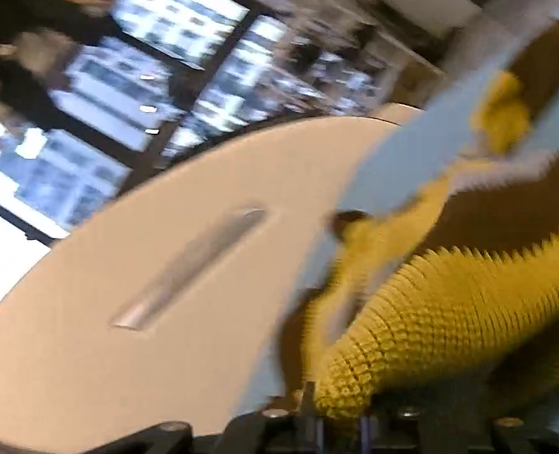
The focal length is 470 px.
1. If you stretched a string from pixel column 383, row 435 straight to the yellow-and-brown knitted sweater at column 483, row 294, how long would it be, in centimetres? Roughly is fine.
Best guess: 4 cm.
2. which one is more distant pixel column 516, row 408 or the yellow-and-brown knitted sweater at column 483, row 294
Probably pixel column 516, row 408.
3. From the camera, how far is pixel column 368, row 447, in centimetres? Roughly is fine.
I'd say 8 cm.
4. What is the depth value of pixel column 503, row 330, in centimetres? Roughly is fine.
It's 10 cm away.
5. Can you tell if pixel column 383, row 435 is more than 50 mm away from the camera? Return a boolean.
True
